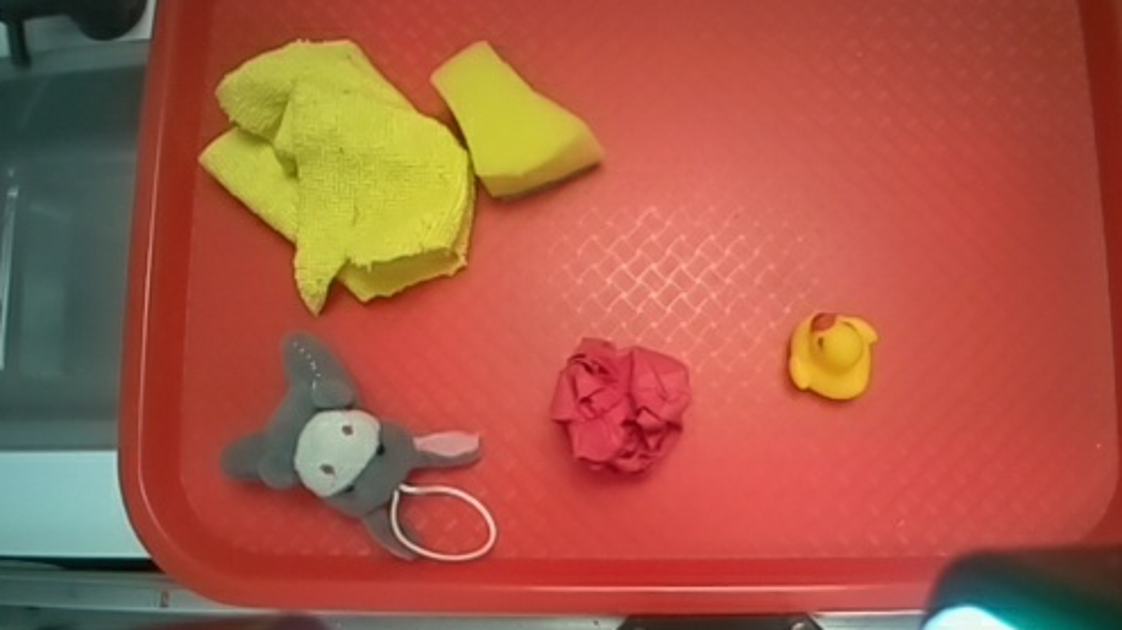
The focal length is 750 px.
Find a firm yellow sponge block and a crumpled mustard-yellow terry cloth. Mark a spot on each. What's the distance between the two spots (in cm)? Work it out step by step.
Firm yellow sponge block: at (517, 123), depth ≈ 26.8 cm
Crumpled mustard-yellow terry cloth: at (343, 177), depth ≈ 26.5 cm
Offset across the image ≈ 6.6 cm
Depth offset = 26.8 - 26.5 = 0.3 cm
Distance = sqrt(offset across the image^2 + depth offset^2) = sqrt(6.6^2 + 0.3^2) = 6.6 cm
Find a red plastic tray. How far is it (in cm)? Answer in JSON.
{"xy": [962, 118], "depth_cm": 30.3}
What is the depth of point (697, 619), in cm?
27.1
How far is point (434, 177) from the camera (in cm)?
26.6
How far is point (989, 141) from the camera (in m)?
0.303
